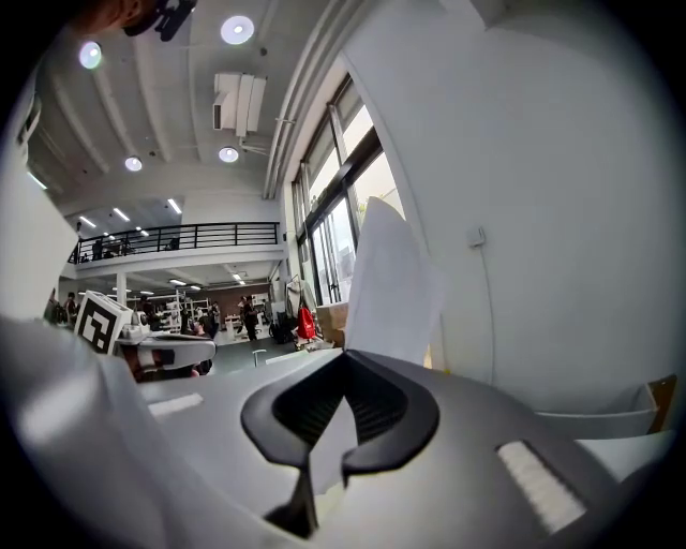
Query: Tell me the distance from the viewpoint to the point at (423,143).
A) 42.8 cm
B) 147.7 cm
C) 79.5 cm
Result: C
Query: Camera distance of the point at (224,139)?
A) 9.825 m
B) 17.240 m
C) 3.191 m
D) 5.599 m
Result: C
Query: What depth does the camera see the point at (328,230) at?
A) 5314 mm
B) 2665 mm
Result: B
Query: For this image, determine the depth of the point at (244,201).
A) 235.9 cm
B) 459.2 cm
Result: B
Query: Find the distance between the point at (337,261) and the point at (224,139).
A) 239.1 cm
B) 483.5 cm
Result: B
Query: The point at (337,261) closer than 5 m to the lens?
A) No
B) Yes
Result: B
